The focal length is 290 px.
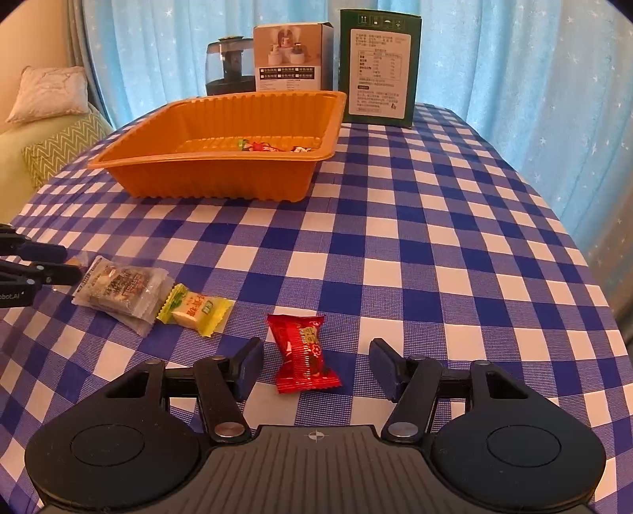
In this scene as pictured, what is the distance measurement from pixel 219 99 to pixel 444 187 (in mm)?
333

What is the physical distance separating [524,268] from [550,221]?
0.124m

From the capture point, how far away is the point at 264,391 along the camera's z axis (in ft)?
0.498

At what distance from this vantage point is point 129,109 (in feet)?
3.420

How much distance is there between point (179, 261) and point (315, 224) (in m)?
0.121

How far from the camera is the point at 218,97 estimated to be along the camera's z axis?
0.363 m

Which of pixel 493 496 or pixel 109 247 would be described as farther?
pixel 109 247

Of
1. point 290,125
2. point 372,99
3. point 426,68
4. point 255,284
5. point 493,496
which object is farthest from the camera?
point 426,68

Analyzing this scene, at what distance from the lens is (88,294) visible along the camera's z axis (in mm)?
172

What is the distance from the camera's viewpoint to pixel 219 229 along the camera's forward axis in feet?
0.830

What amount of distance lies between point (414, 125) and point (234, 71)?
0.399 m

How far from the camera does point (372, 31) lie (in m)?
0.333

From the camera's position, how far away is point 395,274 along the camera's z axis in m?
0.214

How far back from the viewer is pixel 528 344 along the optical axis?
0.164m

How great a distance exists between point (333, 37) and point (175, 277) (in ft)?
1.882

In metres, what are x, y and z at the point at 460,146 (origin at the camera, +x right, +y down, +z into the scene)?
(0.226, -0.199, 0.393)

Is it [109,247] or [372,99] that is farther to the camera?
[372,99]

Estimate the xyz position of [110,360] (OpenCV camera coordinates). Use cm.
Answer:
(-13.8, 5.9, 15.8)

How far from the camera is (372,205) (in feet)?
0.914

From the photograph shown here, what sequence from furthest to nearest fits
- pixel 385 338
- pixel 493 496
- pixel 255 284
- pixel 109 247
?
pixel 109 247
pixel 255 284
pixel 385 338
pixel 493 496

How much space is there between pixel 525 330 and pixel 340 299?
0.140 m

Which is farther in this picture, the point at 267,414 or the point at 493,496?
the point at 267,414

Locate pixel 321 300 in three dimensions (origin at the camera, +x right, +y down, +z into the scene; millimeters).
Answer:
(4, 18, 198)
